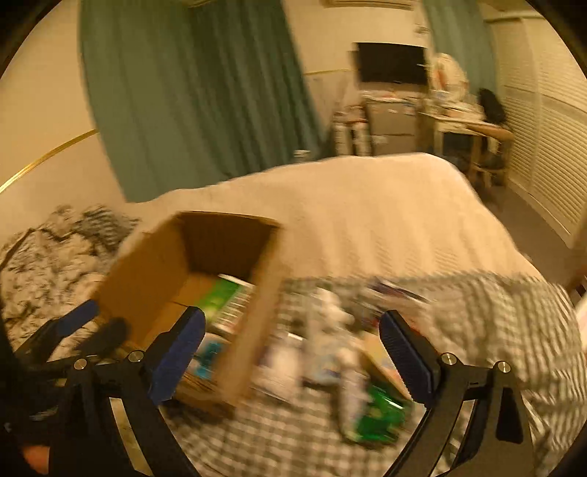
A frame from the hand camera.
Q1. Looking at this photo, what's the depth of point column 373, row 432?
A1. 17.9 cm

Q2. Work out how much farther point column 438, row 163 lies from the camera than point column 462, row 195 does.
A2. 8.6 cm

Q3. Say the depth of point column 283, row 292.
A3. 37.9 cm

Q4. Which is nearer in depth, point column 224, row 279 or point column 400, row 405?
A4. point column 400, row 405

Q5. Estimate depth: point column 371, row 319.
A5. 28.5 cm

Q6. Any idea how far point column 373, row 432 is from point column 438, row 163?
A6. 68.4 cm

